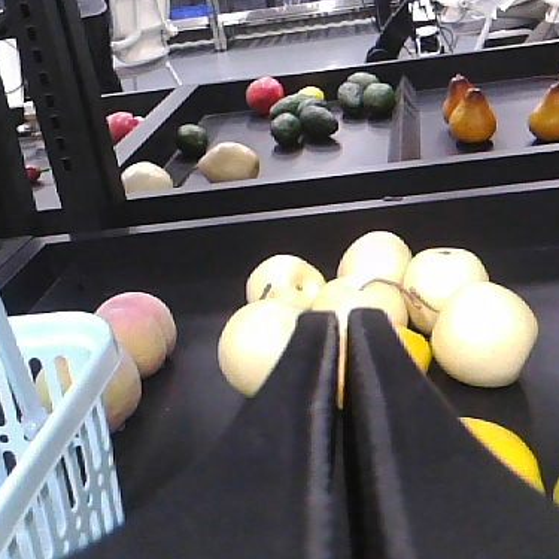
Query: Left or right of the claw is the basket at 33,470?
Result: left
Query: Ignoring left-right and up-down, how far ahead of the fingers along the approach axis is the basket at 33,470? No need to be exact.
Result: 17 centimetres
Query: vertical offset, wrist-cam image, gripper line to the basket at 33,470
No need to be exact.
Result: down 17 centimetres
